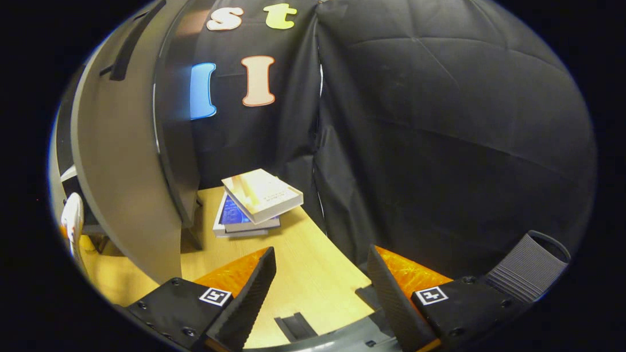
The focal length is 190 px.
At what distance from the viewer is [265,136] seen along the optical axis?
0.874 m

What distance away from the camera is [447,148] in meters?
0.420

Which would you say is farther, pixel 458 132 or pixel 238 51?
pixel 238 51

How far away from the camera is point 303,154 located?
3.164ft

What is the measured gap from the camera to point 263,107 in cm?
80.5

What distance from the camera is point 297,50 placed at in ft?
2.486

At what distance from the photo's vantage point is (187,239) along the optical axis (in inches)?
16.59

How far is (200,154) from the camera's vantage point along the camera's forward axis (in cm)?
70.1

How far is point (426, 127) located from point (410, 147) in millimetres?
96

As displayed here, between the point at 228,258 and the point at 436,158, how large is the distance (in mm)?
670

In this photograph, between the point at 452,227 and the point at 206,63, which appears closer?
the point at 452,227

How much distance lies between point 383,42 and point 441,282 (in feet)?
2.448

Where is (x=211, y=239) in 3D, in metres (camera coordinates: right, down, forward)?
(-0.308, 0.215, 0.460)

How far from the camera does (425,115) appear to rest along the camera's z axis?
17.68 inches

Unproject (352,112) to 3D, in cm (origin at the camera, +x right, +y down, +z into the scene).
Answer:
(16.5, -30.0, 71.0)

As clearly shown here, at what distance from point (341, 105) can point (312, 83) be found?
23.5 centimetres

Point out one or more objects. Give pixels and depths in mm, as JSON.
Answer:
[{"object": "table", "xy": [310, 273], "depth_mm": 371}]
